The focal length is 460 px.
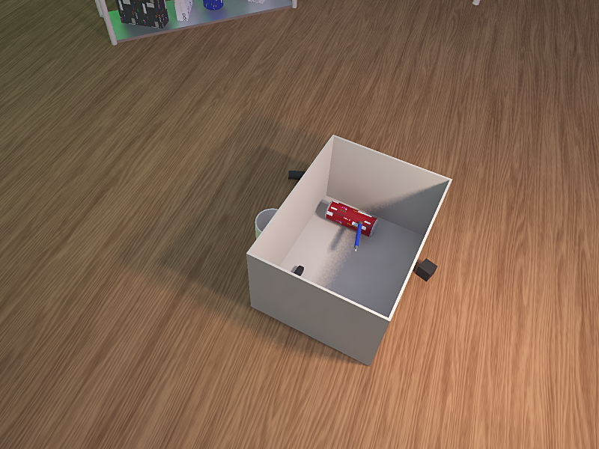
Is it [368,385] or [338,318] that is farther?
[368,385]

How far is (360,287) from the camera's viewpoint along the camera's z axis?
1.112 m

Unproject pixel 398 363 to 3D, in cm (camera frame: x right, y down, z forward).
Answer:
(21.6, 30.3, 100.3)

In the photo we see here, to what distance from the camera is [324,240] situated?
1.193 meters

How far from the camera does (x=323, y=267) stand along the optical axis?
1.143m

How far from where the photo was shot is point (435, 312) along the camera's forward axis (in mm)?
1083

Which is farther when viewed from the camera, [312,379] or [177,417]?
[312,379]

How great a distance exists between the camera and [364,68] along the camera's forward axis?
1.678 meters

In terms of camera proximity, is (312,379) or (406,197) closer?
(312,379)

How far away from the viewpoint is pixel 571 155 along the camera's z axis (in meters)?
1.438

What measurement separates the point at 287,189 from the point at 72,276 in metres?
0.592

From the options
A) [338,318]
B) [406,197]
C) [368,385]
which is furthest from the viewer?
[406,197]

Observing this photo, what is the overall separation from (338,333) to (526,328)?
46.0 cm

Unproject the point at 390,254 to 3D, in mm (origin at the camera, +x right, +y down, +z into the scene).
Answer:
(232, 77, 1175)

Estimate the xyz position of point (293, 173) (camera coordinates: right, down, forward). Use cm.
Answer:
(-1.8, -14.5, 130.6)

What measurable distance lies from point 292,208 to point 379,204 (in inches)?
11.18

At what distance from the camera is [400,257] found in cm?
117.0

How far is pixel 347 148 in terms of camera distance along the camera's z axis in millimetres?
1124

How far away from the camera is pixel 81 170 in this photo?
4.309 ft

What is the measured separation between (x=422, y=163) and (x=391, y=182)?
0.302 meters

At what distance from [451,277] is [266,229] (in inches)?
19.89

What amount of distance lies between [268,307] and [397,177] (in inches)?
17.15

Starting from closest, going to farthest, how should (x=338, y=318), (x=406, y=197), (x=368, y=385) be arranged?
1. (x=338, y=318)
2. (x=368, y=385)
3. (x=406, y=197)
